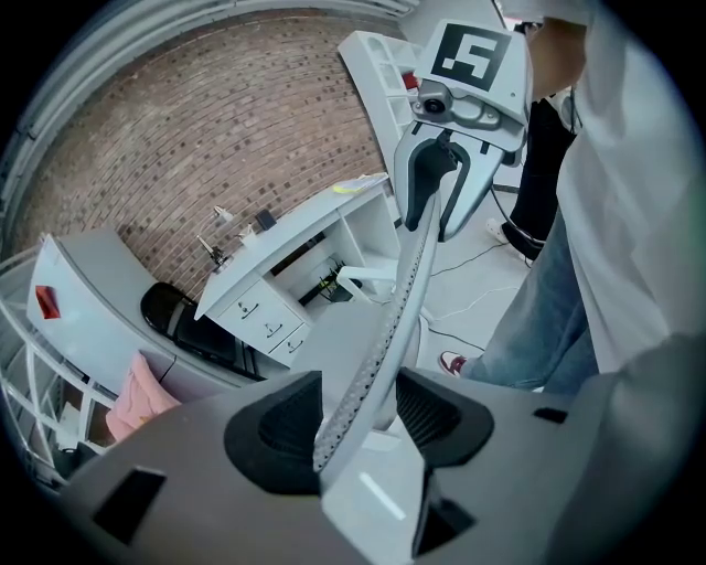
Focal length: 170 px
> Tell me which of pixel <437, 388> and the white desk at <297, 238> is more distant from the lens.
the white desk at <297, 238>
> Tell me which of pixel <297, 174> and pixel <436, 182> is more distant from the lens.
pixel <297, 174>
> Tell me which of pixel <373, 397> and pixel <367, 169> is more distant from the lens.
pixel <367, 169>
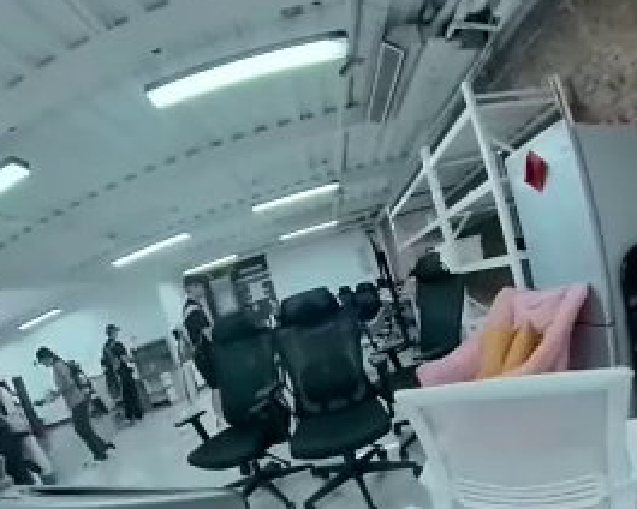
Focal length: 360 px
> Tell me which of the chair at <537, 452> and pixel <203, 159> is more distant from the lens.
pixel <203, 159>
> Tell me which of pixel <140, 171> and pixel <450, 217> is more distant from the lens.
pixel <140, 171>
> Tell me which of pixel <296, 279> and pixel <505, 32> is more distant from the lens.
pixel <296, 279>
